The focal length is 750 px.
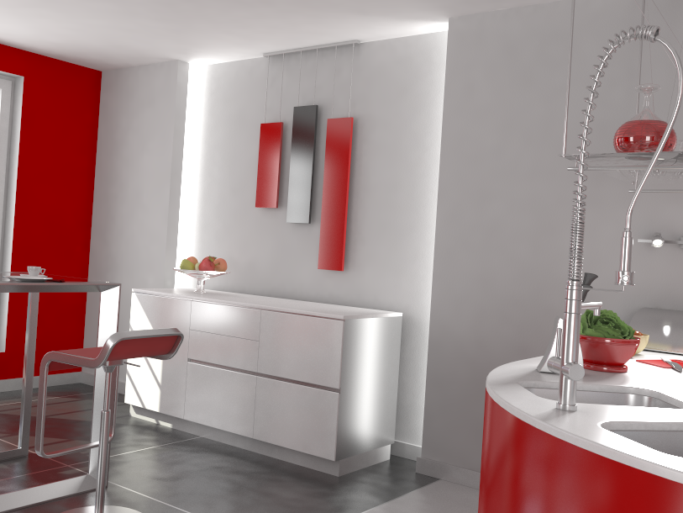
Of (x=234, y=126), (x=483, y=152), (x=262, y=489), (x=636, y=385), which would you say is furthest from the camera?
(x=234, y=126)

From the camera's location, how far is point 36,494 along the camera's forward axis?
340 centimetres

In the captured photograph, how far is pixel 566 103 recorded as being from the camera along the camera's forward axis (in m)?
2.72

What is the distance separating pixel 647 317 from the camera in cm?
338

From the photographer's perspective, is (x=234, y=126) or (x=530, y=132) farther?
(x=234, y=126)

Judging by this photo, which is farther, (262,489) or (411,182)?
(411,182)

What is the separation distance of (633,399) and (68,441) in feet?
11.1

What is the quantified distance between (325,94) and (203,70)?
1252 mm

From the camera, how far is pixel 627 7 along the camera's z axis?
3.67 metres

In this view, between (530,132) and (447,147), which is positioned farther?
(447,147)

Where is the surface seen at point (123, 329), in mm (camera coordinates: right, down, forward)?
(-1732, 576, 5887)

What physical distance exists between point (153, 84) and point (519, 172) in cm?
315

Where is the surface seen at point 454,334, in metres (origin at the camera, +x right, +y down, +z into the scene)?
(0.63, 0.43, 4.17)

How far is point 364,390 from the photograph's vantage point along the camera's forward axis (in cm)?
424

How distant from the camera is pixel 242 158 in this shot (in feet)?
17.9

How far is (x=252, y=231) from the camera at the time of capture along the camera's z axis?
212 inches

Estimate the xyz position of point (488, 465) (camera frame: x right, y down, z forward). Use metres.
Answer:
(0.39, 0.56, 2.00)

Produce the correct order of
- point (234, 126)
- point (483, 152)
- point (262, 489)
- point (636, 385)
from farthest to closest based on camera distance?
1. point (234, 126)
2. point (483, 152)
3. point (262, 489)
4. point (636, 385)

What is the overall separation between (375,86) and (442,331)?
1665 millimetres

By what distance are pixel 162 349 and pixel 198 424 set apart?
67.2 inches

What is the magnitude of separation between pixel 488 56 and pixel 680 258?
1475mm

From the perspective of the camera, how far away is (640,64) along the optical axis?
344 centimetres

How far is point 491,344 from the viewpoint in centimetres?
404
